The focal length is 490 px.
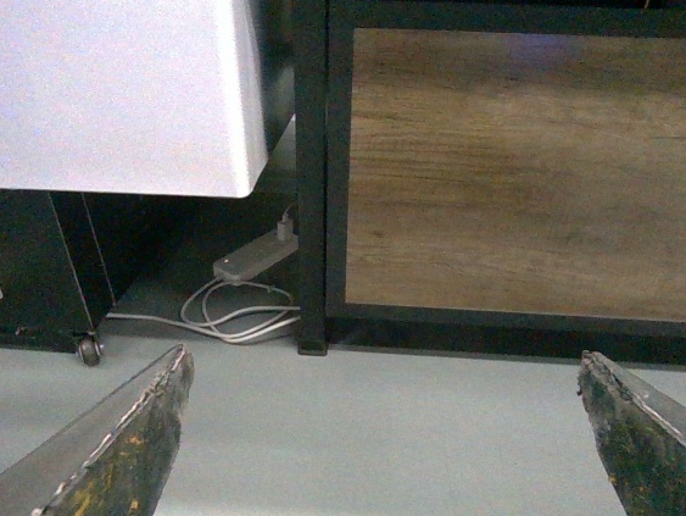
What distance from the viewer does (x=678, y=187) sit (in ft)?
2.100

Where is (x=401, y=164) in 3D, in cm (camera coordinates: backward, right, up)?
(-65.0, 7.8, 12.5)

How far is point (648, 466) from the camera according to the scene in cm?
7.9

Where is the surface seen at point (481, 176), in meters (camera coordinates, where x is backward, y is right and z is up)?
(-0.649, 0.185, 0.109)

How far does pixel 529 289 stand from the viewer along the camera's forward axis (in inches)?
28.93

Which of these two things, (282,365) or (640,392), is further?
(282,365)

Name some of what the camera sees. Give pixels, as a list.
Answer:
- white chest freezer (100, 75)

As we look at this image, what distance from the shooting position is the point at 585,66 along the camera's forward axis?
0.575m

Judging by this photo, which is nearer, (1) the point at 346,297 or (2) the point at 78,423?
(2) the point at 78,423

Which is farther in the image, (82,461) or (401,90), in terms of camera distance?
(401,90)

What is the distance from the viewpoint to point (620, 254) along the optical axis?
0.695m

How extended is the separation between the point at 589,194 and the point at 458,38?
27.3cm

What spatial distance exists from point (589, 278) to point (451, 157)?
0.286 meters

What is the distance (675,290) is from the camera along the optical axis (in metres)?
0.718

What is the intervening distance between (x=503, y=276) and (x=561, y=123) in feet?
0.759

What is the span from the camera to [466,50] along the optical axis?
1.890ft

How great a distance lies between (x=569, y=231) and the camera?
2.234 ft

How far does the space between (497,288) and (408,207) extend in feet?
0.633
